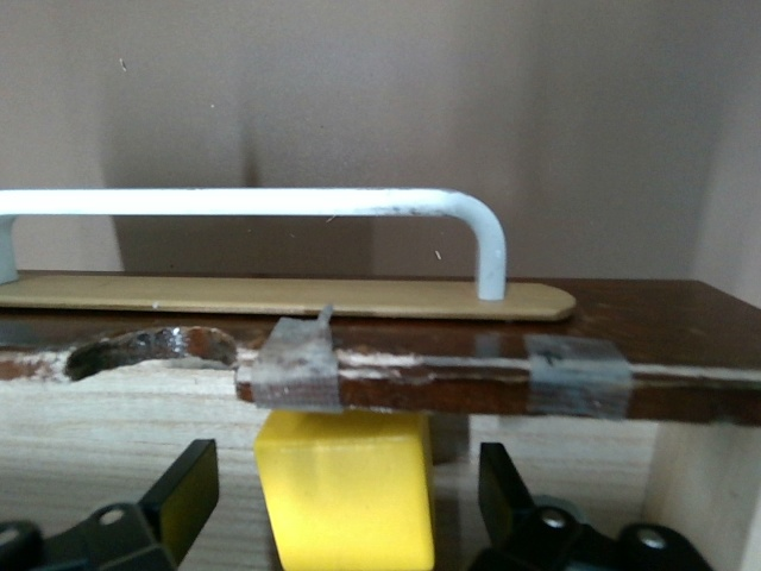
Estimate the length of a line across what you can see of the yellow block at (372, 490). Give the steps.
Real size ≈ 5.0 cm
Opposite edges: (264, 490), (432, 490)
Size in the image = 432 − 264 = 168 px
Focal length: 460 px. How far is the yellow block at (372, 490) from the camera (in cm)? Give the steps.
Distance = focal length × real size ÷ size in the image = 460 × 5.0 ÷ 168 = 13.7 cm
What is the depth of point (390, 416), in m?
0.132
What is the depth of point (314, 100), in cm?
26.2
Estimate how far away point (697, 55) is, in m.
0.234
